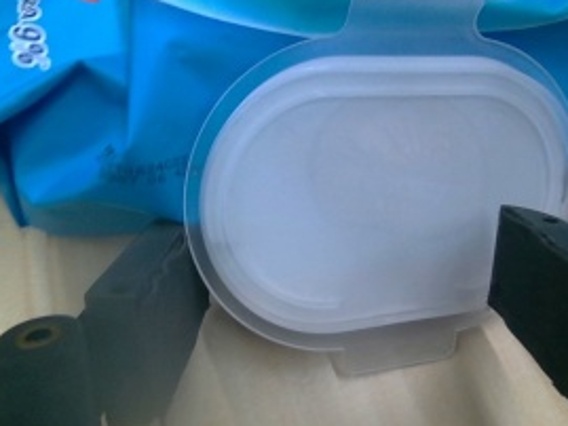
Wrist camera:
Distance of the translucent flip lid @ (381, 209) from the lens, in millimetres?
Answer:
87 mm
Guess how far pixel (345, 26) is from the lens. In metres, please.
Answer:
0.089 m
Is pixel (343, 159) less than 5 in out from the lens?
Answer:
yes
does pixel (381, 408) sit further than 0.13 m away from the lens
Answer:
no
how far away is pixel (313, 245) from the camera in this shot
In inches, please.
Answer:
3.5 in
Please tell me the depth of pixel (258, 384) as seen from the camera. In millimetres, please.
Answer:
104 mm
